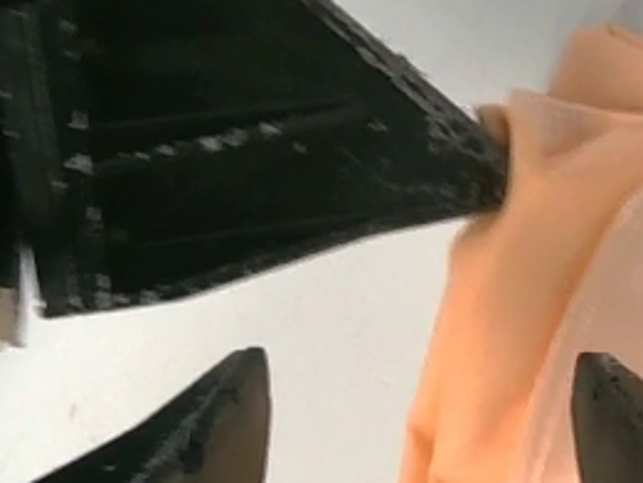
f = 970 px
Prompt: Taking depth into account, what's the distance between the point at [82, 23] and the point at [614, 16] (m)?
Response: That's roughly 0.14 m.

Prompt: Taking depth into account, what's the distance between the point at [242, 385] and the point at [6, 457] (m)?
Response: That's roughly 0.30 m.

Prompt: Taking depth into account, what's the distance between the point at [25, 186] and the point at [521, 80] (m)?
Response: That's roughly 0.15 m.

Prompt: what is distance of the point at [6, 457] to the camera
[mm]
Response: About 398 mm.

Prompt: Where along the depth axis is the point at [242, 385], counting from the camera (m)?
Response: Roughly 0.13 m.

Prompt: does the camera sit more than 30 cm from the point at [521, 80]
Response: nope

